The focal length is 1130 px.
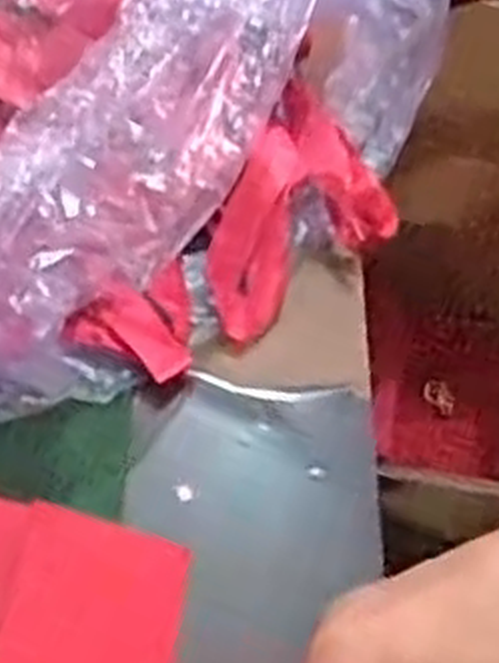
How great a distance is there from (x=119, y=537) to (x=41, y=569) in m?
0.035

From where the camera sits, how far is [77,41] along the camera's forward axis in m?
0.488

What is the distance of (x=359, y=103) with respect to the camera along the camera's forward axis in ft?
1.911

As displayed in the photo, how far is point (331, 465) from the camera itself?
513 millimetres

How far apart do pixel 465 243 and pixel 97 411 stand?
589 millimetres

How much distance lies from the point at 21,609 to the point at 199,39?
0.245m

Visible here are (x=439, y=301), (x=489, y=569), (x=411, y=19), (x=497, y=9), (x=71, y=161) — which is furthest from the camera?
(x=439, y=301)

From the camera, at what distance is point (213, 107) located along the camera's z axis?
481 mm

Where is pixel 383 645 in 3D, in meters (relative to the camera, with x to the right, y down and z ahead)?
(0.041, 0.097, 0.367)

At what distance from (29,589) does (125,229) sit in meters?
0.151

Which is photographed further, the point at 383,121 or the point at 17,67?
the point at 383,121

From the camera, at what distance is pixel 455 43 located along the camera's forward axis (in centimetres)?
82.0

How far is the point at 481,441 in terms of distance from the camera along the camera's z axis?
1.011 m

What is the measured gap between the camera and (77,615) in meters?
0.460

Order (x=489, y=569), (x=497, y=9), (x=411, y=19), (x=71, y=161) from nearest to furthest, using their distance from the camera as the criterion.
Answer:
(x=489, y=569), (x=71, y=161), (x=411, y=19), (x=497, y=9)

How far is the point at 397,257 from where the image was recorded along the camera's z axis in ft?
3.451

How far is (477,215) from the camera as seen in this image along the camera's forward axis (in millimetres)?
995

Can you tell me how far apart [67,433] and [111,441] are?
2.0cm

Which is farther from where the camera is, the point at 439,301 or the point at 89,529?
the point at 439,301

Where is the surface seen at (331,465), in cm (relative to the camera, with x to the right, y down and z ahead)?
(3.6, 5.9, 51.3)

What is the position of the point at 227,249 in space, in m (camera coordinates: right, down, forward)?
(-0.011, -0.039, 0.534)

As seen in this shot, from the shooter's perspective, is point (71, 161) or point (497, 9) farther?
point (497, 9)
